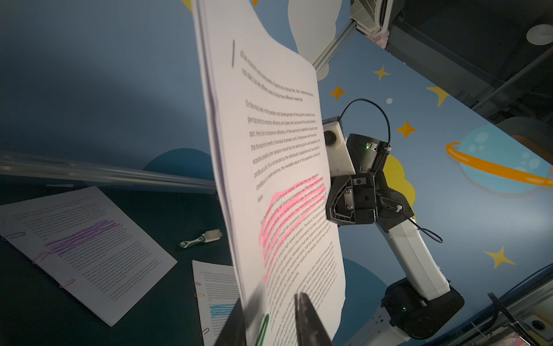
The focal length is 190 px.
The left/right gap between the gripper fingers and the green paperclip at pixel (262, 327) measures five millimetres left.
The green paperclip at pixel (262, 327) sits one hundred one millimetres from the camera.
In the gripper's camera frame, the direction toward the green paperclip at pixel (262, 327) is down.
